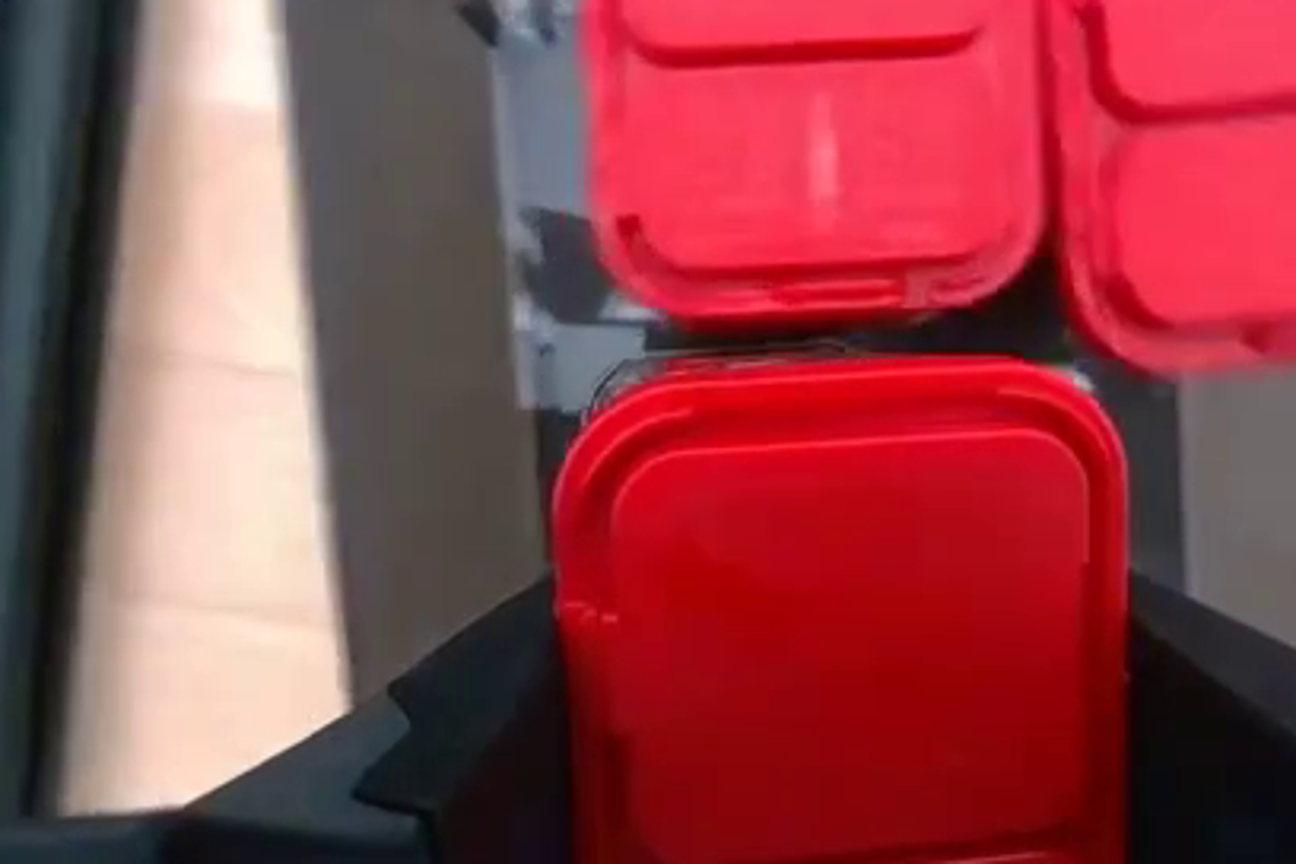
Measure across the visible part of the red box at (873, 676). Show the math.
Actual span ~ 4.6 cm
Opposite edges: (573, 676), (1122, 676)
Apparent span = 1122 - 573 = 549 px
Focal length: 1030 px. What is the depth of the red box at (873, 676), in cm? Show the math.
Distance = focal length * actual span / apparent span = 1030 * 4.6 / 549 = 8.6 cm
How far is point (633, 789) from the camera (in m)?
0.084
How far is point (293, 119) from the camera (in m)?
0.185
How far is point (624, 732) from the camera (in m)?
0.084
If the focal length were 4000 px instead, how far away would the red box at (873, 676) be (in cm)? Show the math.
Distance = focal length * actual span / apparent span = 4000 * 4.6 / 549 = 33.5 cm
